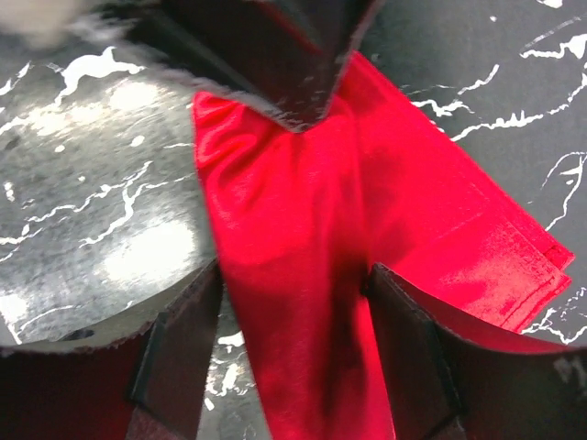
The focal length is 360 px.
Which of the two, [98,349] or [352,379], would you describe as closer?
[98,349]

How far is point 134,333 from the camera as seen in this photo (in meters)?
0.077

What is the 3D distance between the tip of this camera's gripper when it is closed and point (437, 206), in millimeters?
68

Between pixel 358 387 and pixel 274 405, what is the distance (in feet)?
0.117

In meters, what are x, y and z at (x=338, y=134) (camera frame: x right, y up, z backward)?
(0.015, 0.033, -0.131)

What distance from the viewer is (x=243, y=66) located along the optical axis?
80 millimetres

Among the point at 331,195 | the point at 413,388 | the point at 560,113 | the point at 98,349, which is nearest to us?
the point at 98,349

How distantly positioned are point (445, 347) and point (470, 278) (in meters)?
0.099

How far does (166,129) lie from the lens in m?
0.141

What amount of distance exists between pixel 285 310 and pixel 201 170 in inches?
2.32

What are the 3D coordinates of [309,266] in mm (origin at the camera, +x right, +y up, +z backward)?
(4, -15, -127)

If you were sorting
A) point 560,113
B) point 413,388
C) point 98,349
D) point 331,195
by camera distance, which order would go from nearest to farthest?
point 98,349 → point 413,388 → point 331,195 → point 560,113

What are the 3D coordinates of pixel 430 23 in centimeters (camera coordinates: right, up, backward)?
(5.3, 8.0, -14.1)

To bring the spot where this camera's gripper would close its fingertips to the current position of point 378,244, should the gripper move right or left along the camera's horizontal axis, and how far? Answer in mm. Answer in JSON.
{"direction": "right", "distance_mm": 37}

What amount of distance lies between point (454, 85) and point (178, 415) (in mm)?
154

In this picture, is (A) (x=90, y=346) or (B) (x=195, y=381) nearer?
(A) (x=90, y=346)

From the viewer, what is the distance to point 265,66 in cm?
8.3

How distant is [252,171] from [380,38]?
0.074 m

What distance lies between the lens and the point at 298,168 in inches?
5.02

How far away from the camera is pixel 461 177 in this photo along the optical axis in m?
0.152

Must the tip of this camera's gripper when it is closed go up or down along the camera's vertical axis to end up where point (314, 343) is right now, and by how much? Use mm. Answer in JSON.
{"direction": "down", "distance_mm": 24}

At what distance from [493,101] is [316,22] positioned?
0.106m

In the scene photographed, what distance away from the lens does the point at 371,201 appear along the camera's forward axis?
0.151 meters

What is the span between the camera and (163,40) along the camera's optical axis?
6.2 cm

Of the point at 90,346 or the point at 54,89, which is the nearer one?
the point at 90,346

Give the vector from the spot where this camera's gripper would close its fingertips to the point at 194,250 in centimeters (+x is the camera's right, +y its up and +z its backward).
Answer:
(-4.1, 0.8, -0.2)

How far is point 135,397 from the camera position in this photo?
0.072 meters
